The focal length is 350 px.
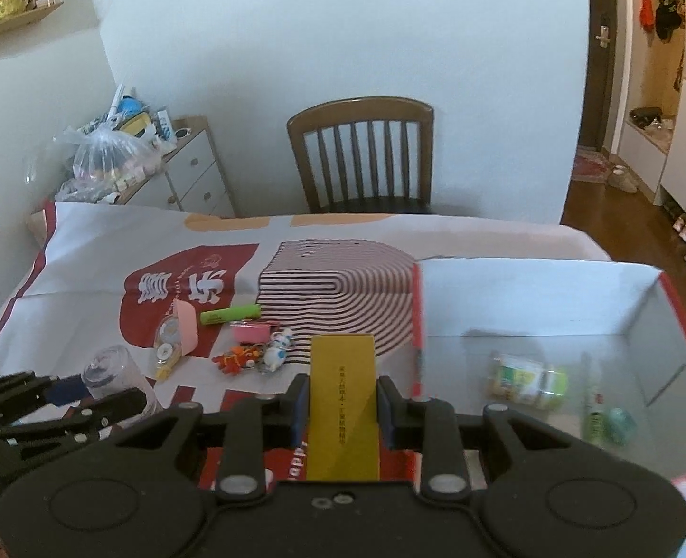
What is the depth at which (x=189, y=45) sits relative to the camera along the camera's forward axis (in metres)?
0.916

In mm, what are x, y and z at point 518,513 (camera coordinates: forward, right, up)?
(43, 29, -38)

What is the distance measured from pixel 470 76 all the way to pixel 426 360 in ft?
3.105

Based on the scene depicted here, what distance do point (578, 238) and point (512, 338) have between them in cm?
24.9

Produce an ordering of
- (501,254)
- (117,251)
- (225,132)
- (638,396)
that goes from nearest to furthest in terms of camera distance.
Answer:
(638,396)
(501,254)
(117,251)
(225,132)

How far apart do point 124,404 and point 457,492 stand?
0.201 m

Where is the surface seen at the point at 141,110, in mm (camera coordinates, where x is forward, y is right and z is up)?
(957, -678, 583)

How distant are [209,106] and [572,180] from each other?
2.273m

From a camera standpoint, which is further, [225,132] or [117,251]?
[225,132]

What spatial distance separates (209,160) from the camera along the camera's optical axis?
1.157 meters

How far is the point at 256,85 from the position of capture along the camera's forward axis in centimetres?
101.5

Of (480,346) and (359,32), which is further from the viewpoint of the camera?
(359,32)

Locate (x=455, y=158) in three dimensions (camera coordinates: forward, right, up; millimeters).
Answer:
(1109, 380, 414)

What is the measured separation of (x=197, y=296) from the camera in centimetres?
47.6

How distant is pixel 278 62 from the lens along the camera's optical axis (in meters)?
0.954

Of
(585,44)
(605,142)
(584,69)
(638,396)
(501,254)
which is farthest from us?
(605,142)

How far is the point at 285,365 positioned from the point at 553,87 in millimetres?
1132

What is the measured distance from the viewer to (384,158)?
1144mm

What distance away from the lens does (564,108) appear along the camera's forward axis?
35.32 inches

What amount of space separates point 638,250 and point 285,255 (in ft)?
6.507

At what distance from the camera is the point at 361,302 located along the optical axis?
42.4 centimetres

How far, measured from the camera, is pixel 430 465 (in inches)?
2.41

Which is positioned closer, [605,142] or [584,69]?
[584,69]
